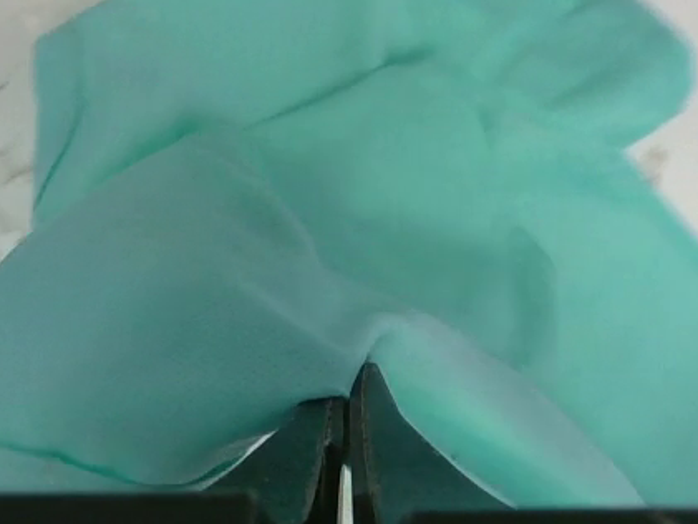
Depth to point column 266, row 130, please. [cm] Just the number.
25.7

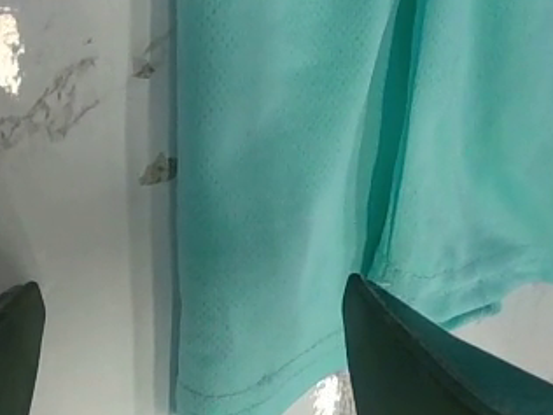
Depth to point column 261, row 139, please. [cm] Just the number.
16.1

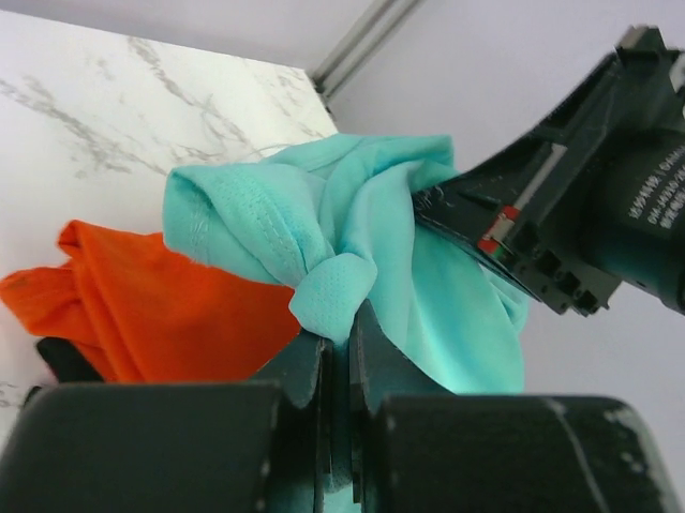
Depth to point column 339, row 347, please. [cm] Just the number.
9.9

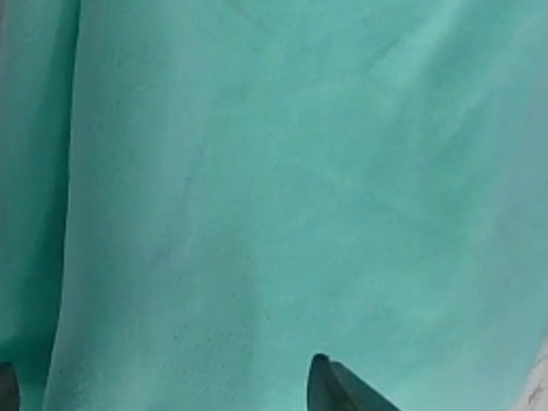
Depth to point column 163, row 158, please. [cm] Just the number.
17.5

